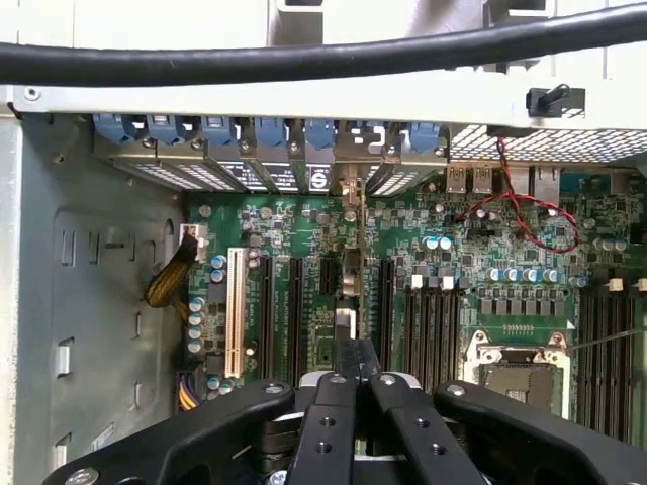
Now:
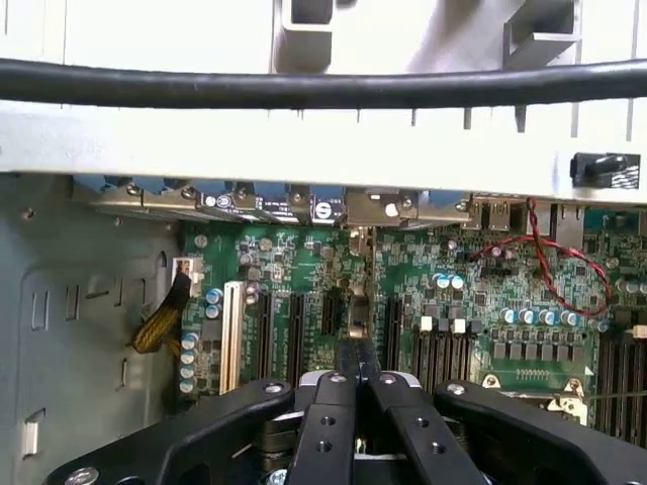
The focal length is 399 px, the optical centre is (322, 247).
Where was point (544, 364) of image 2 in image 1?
[528, 319]
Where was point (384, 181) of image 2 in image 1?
[367, 114]
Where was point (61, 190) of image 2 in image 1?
[84, 143]
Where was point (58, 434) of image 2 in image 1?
[84, 365]
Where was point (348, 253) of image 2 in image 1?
[343, 219]
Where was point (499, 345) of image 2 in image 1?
[486, 301]
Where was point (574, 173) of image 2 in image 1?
[529, 105]
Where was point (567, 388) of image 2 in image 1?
[551, 341]
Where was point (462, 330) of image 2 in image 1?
[450, 287]
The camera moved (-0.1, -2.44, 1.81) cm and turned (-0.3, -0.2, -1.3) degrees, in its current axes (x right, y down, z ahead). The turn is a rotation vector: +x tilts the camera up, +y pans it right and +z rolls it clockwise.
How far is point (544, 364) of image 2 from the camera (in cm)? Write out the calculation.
In image 1: (528, 319)
Lens distortion: small
Corrected for the turn = (528, 319) rotated by (0.3, 0.2, 1.3) degrees = (528, 322)
Shift in y = 322 - 364 = -42 px
Pixels from centre = 322 - 247 = 75 px
Depth = (focal length · move down - pixels from centre · move ahead) / shift = (399 · (-2.44) - 75 · 1.81) / (-42) = (-973.56 - 135.75) / (-42) = -1109.31 / (-42) = 26.4 cm
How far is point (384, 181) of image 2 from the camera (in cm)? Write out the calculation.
In image 1: (367, 114)
Lens distortion: small
Corrected for the turn = (367, 114) rotated by (0.3, 0.2, 1.3) degrees = (372, 113)
Shift in y = 113 - 181 = -68 px
Pixels from centre = 113 - 247 = -134 px
Depth = (focal length · move down - pixels from centre · move ahead) / shift = (399 · (-2.44) - (-134) · 1.81) / (-68) = (-973.56 - (-242.54)) / (-68) = -731.02 / (-68) = 10.8 cm
